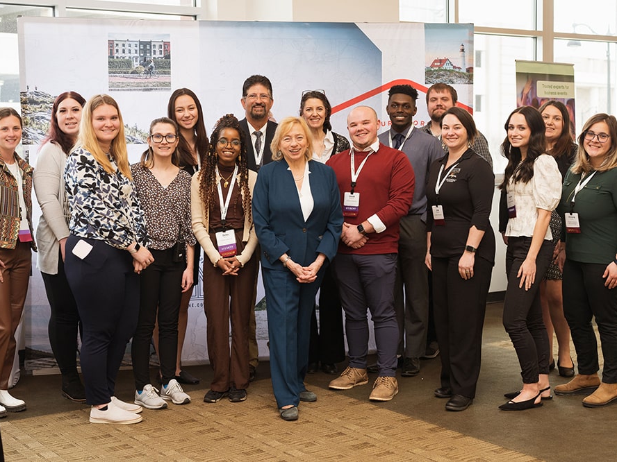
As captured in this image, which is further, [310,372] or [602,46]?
[602,46]

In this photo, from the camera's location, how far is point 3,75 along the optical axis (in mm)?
6085

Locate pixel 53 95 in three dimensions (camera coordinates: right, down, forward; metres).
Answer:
(-1.61, -0.86, 4.80)

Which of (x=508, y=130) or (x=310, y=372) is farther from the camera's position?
(x=310, y=372)

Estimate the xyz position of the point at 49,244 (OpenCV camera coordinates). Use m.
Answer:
(-1.43, 0.07, 4.19)

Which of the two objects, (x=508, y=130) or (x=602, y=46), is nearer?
(x=508, y=130)

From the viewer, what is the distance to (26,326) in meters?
4.97

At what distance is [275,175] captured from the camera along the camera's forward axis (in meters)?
4.05

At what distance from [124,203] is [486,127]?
501cm

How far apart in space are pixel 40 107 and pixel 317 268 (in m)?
2.13

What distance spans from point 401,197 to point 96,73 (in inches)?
84.5

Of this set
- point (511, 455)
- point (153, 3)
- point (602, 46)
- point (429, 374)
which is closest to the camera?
point (511, 455)

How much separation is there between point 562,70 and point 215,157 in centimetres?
501

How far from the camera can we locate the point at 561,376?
475 centimetres

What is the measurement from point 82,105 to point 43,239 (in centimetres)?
80

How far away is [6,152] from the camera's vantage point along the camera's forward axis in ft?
13.4

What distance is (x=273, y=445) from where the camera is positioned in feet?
11.5

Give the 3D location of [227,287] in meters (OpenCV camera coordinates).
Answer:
(-0.45, 0.31, 4.22)

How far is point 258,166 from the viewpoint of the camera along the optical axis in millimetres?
4761

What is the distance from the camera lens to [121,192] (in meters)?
3.71

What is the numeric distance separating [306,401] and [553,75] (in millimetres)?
5085

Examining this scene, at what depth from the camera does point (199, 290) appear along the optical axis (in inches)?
200

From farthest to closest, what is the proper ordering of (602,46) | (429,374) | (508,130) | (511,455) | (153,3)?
(602,46) → (153,3) → (429,374) → (508,130) → (511,455)
